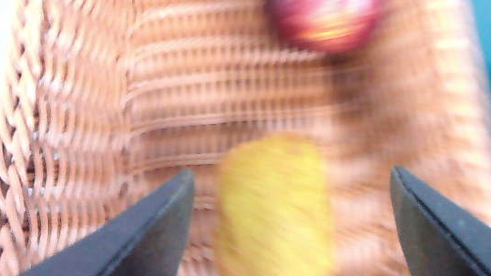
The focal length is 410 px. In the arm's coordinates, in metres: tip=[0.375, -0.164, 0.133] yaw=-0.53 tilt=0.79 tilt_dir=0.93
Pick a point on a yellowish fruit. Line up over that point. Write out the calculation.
Yellowish fruit: pixel (273, 218)
Going straight down, the gripper lands at: (284, 203)
Offset right in the image ≈ -0.005 m
Offset up in the image ≈ -0.006 m
Image right, in the arm's axes = (cos(yaw), sin(yaw)) = (cos(-0.53), sin(-0.53)) = (0.863, -0.506)
Image up, in the arm's axes = (-sin(yaw), cos(yaw)) = (0.506, 0.863)
Move = offset right · image right + offset up · image up = -0.005 · (0.863, -0.506) + (-0.006) · (0.506, 0.863) = (-0.007, -0.003) m
Goal = tip + move = (0.375, -0.164) + (-0.007, -0.003) = (0.368, -0.167) m
Length of the move = √((-0.007)² + (-0.003)²) = 0.008 m
Lined up before the move (within 0.02 m)? 0.008 < 0.02, so yes
